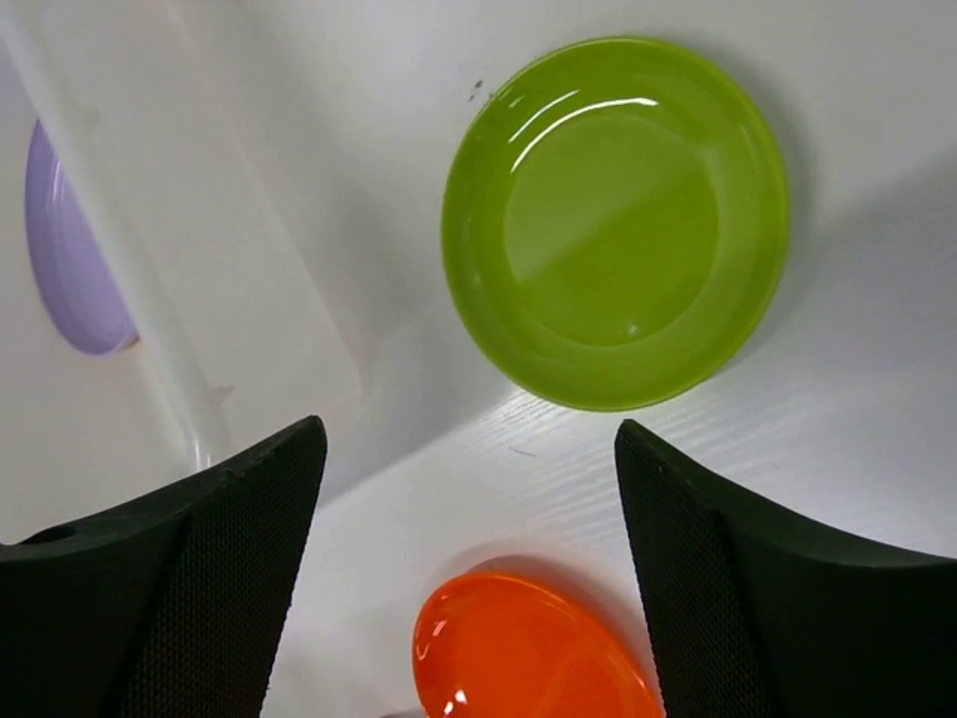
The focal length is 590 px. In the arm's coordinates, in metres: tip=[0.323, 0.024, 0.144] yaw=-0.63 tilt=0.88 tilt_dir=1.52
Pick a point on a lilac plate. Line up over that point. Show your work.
Lilac plate: at (87, 313)
Spot straight below the gripper: (639, 360)
Error right in the picture ≈ -0.441 m
Error up in the picture ≈ -0.001 m
Picture right, in the arm's axes = (cos(yaw), sin(yaw)) = (cos(-0.63), sin(-0.63)) = (0.808, -0.589)
Picture up, in the arm's axes = (-sin(yaw), cos(yaw)) = (0.589, 0.808)
Move = error right × picture right + error up × picture up = -0.441 × (0.808, -0.589) + (-0.001) × (0.589, 0.808) = (-0.357, 0.259) m
New position = tip + move = (0.323, 0.024) + (-0.357, 0.259) = (-0.034, 0.283) m
Distance to move = √((-0.357)² + 0.259²) = 0.441 m
Lined up to begin with (within 0.02 m)? 0.441 ≥ 0.02, so no
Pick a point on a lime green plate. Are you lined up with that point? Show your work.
Lime green plate: at (616, 208)
Spot straight below the gripper: (639, 360)
Error right in the picture ≈ -0.014 m
Error up in the picture ≈ 0.063 m
Picture right, in the arm's axes = (cos(yaw), sin(yaw)) = (cos(-0.63), sin(-0.63)) = (0.808, -0.589)
Picture up, in the arm's axes = (-sin(yaw), cos(yaw)) = (0.589, 0.808)
Move = error right × picture right + error up × picture up = -0.014 × (0.808, -0.589) + 0.063 × (0.589, 0.808) = (0.026, 0.059) m
New position = tip + move = (0.323, 0.024) + (0.026, 0.059) = (0.349, 0.083) m
Distance to move = √(0.026² + 0.059²) = 0.064 m
Lined up (within 0.02 m)? 0.064 ≥ 0.02, so no
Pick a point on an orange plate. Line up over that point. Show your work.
Orange plate: at (503, 646)
Spot straight below the gripper: (639, 360)
Error right in the picture ≈ -0.071 m
Error up in the picture ≈ -0.166 m
Picture right, in the arm's axes = (cos(yaw), sin(yaw)) = (cos(-0.63), sin(-0.63)) = (0.808, -0.589)
Picture up, in the arm's axes = (-sin(yaw), cos(yaw)) = (0.589, 0.808)
Move = error right × picture right + error up × picture up = -0.071 × (0.808, -0.589) + (-0.166) × (0.589, 0.808) = (-0.155, -0.092) m
New position = tip + move = (0.323, 0.024) + (-0.155, -0.092) = (0.168, -0.068) m
Distance to move = √((-0.155)² + (-0.092)²) = 0.180 m
Lined up to begin with (within 0.02 m)? 0.180 ≥ 0.02, so no
